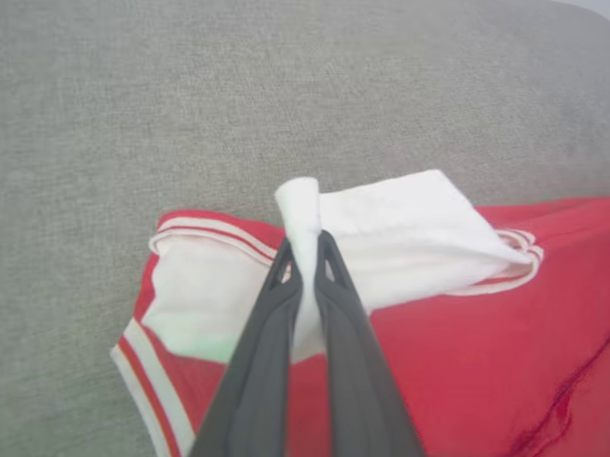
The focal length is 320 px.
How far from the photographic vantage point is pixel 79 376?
13.5 centimetres

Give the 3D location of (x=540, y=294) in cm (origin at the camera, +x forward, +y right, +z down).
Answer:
(20.5, 15.8, 4.5)

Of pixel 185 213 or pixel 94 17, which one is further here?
pixel 94 17

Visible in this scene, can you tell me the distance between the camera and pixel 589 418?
0.175 m

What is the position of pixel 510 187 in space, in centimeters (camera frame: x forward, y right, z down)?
(22.7, 15.2, -3.1)

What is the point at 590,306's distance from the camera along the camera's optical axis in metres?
0.211

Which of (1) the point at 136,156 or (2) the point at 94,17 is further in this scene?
(2) the point at 94,17

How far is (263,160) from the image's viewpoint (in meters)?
0.189

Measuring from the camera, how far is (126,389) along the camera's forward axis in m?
0.137

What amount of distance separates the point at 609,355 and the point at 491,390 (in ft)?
0.327

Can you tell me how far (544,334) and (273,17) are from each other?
0.976 feet

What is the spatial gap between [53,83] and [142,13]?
0.274 feet

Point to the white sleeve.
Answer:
(400,235)

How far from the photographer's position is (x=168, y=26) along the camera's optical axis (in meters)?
0.218

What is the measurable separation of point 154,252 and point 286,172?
83 millimetres

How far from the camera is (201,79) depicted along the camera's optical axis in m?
0.203

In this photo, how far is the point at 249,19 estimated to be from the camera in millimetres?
237
